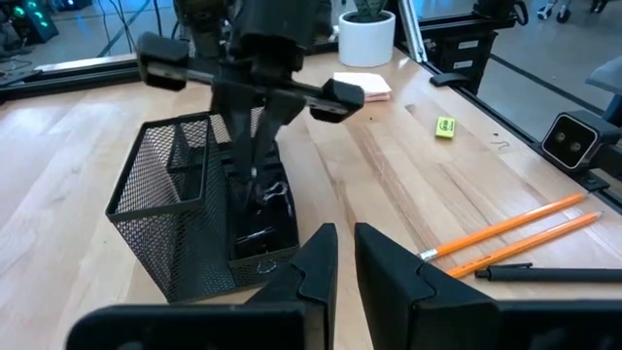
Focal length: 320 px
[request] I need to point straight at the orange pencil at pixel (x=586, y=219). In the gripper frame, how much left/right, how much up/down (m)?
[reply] right by 0.227 metres; down by 0.070 metres
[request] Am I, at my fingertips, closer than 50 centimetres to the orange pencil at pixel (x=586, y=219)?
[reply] yes
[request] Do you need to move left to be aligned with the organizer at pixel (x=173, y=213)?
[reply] yes
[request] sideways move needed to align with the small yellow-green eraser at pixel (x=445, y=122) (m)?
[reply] right by 0.155 metres
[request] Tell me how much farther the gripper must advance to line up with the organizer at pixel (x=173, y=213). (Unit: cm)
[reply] ~7.2 centimetres
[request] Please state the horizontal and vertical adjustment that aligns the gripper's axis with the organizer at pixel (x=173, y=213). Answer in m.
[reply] left by 0.094 metres; down by 0.028 metres
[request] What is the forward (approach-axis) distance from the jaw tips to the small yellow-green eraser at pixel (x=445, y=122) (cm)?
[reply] ~29.9 centimetres
